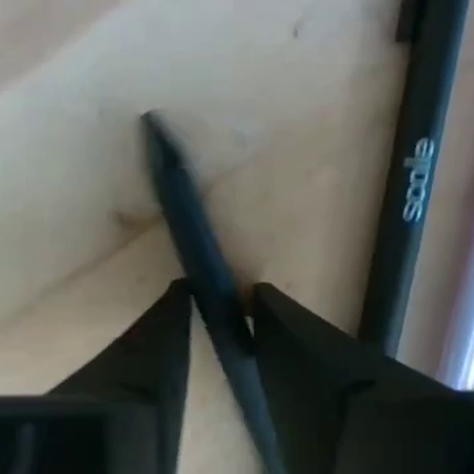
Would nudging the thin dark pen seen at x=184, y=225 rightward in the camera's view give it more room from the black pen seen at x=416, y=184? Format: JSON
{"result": "no"}
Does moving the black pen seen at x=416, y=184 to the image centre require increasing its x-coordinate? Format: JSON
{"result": "no"}
